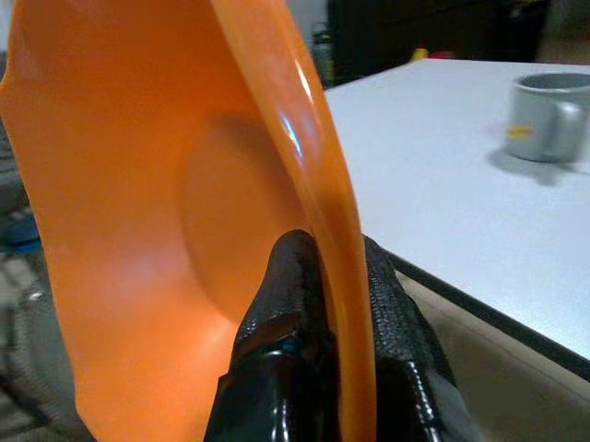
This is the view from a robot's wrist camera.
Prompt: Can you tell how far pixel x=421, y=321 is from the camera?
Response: About 6.5 cm.

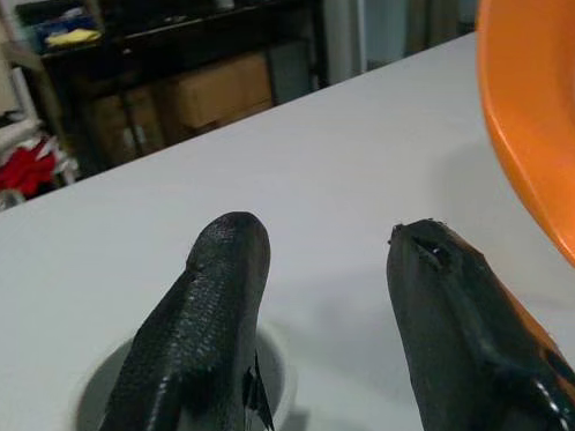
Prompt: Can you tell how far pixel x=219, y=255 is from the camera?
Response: About 7.6 cm.

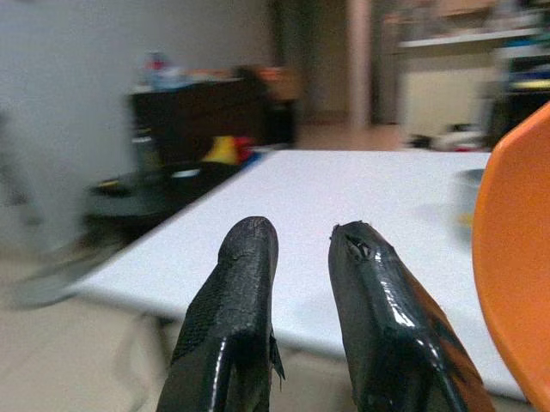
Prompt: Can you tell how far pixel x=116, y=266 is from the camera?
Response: About 53.8 cm.

